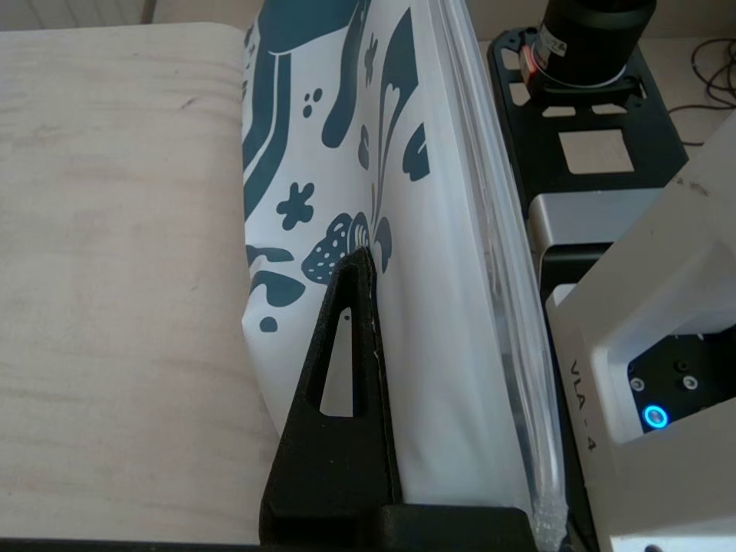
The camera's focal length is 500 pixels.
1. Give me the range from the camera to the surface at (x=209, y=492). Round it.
About 0.17 m from the camera.
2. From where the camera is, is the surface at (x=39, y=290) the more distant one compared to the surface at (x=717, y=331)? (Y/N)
N
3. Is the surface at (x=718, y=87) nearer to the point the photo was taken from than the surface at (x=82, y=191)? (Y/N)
N
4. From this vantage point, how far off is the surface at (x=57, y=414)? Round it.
Roughly 0.18 m.
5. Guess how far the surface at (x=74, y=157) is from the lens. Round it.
0.24 m from the camera.
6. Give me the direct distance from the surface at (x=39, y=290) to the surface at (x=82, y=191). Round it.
It comes to 0.05 m.
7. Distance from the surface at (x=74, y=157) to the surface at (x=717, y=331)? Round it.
I get 0.45 m.
